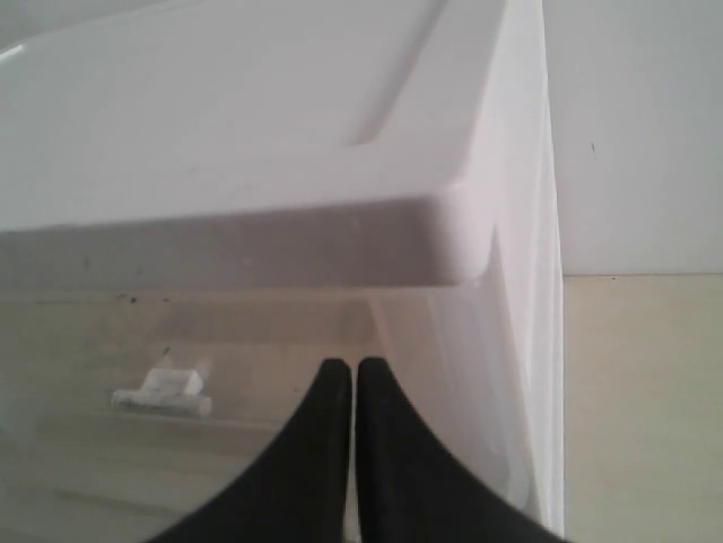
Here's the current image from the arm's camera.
Estimate the distance that separates point <620, 505> and point <623, 310>.
a: 21 cm
b: 9 cm
c: 14 cm
c

Estimate the distance that separates point <368, 447> and point <619, 120>.
a: 16 cm
b: 9 cm
c: 30 cm
d: 5 cm
c

Estimate the distance that separates point <676, 447> and point <504, 513>.
a: 27 cm
b: 11 cm
c: 17 cm
d: 41 cm
a

How do point <368, 447> and point <623, 310> compare, which is closer to the camera?
a: point <623, 310>
b: point <368, 447>
b

Work out how far point <504, 513> is from the camera's viewpoint.
a: 3 cm
b: 6 cm
b

Point <415, 465> and point <676, 447>: which is further from the camera?
a: point <676, 447>
b: point <415, 465>
a

between point <620, 505> and point <619, 120> which is further from camera
a: point <619, 120>
b: point <620, 505>
a

